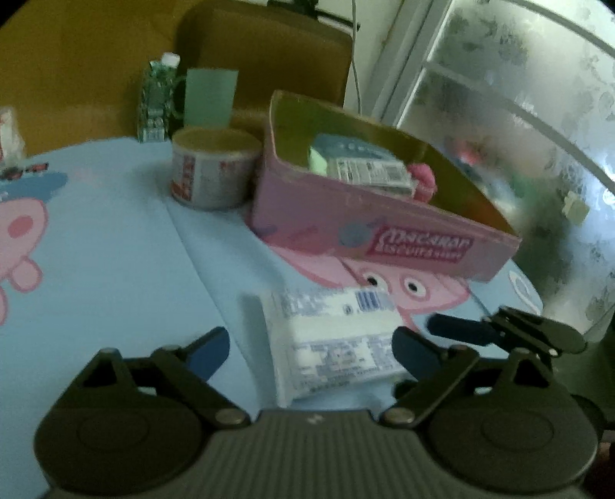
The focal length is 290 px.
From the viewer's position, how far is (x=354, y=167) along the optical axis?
0.296m

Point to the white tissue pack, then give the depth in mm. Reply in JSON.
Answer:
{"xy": [332, 338], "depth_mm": 167}

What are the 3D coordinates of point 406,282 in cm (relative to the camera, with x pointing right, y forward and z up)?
(8.3, 25.2, -1.7)

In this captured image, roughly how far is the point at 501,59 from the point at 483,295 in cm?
52.7

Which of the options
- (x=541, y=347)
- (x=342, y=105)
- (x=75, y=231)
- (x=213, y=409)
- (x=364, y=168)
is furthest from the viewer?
(x=342, y=105)

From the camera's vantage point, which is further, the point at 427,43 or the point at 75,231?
the point at 427,43

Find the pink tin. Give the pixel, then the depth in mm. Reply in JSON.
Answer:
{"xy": [368, 230], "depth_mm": 229}

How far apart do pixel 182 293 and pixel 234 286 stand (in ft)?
0.117

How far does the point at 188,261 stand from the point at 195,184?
74mm

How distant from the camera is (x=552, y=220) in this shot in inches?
16.90

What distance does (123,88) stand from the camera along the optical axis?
30.2 centimetres

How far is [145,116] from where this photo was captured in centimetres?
30.8

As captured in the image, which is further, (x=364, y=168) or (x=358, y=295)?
(x=364, y=168)

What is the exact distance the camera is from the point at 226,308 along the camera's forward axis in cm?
17.2

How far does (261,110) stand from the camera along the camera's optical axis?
0.461 meters

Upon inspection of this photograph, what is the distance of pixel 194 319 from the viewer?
0.159 meters

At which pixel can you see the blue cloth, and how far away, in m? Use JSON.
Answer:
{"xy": [115, 250], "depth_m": 0.172}

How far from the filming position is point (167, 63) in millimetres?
283

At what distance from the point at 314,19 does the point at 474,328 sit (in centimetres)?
55.7

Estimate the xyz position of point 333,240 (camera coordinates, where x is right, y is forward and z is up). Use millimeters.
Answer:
(14, 232, 19)
